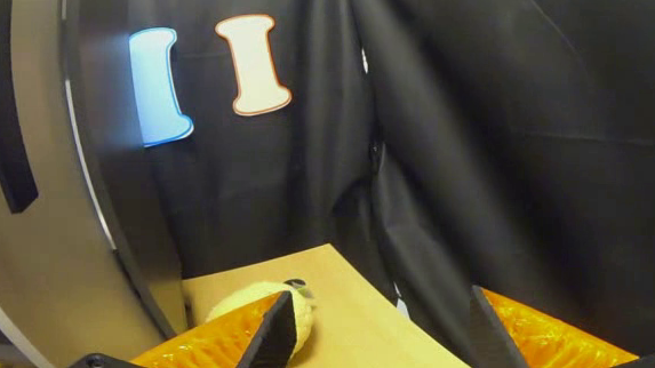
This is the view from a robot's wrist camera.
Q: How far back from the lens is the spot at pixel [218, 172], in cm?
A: 90.3
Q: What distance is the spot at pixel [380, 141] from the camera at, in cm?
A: 109.2
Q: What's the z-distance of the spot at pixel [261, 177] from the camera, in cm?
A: 97.6
